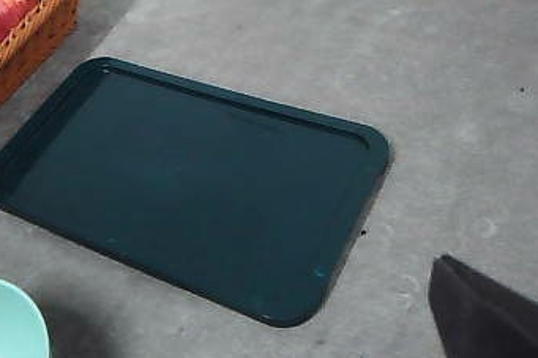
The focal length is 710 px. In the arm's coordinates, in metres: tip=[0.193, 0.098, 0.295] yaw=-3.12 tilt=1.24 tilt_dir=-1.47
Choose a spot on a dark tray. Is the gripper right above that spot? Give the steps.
Dark tray: at (231, 194)
Spot straight below the gripper: below the image
Error right in the image ~ -0.013 m
Error up in the image ~ 0.250 m
Image right, in the arm's axes = (cos(yaw), sin(yaw)) = (cos(-3.12), sin(-3.12)) = (-1.000, -0.022)
Image up, in the arm's axes = (-sin(yaw), cos(yaw)) = (0.022, -1.000)
Move = error right * image right + error up * image up = -0.013 * (-1.000, -0.022) + 0.250 * (0.022, -1.000) = (0.018, -0.250) m
Target = tip + move = (0.193, 0.098) + (0.018, -0.250) = (0.211, -0.152) m
Length of the move = sqrt(0.018**2 + (-0.250)**2) = 0.251 m
Lined up (within 0.02 m)? 0.251 >= 0.02, so no
